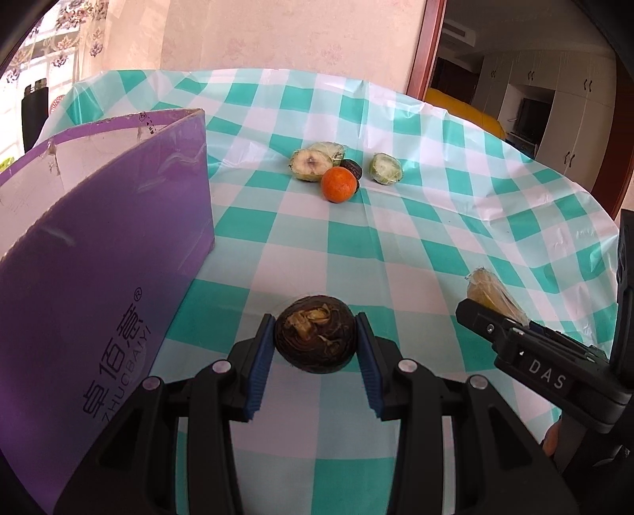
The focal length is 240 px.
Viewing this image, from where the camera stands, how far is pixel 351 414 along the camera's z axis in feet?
0.398

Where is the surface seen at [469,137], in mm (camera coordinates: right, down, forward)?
(332, -266, 402)

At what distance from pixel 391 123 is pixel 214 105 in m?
0.343

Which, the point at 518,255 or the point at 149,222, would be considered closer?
the point at 149,222

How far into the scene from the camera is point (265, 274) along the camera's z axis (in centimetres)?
19.4

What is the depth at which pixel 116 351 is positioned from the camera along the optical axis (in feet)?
0.259

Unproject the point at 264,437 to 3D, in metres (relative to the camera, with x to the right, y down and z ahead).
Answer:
(-0.028, 0.095, 0.104)

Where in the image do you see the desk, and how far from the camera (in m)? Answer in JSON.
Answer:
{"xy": [396, 246], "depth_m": 0.255}

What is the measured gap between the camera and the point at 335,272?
20.9 cm

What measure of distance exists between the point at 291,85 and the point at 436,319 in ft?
1.511

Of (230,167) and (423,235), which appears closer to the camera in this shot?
(423,235)

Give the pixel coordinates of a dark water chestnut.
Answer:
(315, 341)

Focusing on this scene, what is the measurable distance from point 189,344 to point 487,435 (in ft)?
0.525

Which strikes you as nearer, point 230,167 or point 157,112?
point 157,112

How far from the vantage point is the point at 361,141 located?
0.410 meters

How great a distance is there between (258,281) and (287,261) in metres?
0.034

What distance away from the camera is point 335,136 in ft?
1.320

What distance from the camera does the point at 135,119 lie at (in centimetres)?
14.8

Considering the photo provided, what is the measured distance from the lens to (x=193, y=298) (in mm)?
163

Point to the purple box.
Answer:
(99, 277)
